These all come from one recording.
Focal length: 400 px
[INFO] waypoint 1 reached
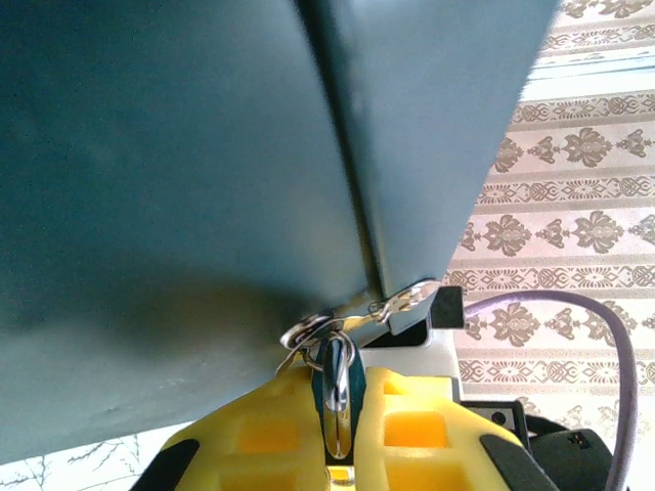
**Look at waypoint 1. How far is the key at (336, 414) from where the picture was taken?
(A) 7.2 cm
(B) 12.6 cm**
A

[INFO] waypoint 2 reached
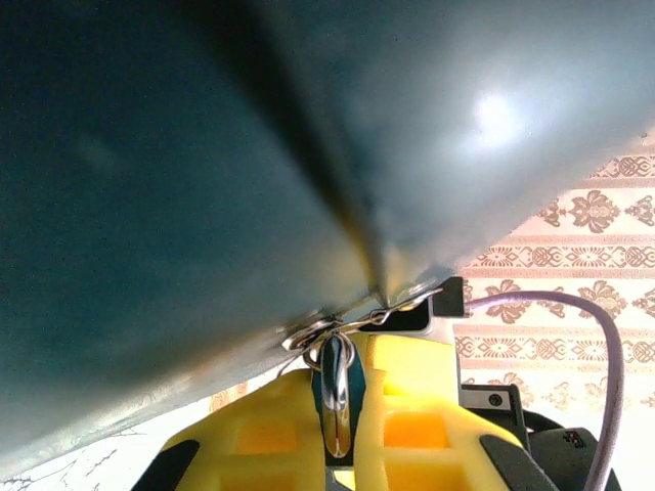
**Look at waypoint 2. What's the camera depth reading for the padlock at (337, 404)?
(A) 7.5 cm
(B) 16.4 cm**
A

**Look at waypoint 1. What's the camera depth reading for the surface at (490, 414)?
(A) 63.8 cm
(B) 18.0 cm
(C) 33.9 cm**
B

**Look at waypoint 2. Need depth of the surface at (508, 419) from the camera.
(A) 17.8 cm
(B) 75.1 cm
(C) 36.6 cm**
A

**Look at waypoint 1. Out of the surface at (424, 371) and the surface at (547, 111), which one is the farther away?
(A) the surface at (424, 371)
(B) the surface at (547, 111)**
B

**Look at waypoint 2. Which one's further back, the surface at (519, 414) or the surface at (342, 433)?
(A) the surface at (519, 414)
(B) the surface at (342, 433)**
A

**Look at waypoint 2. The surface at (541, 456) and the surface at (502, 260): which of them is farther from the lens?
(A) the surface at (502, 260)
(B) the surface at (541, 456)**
A

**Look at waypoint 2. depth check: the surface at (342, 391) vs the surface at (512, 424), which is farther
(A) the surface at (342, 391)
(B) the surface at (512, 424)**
B

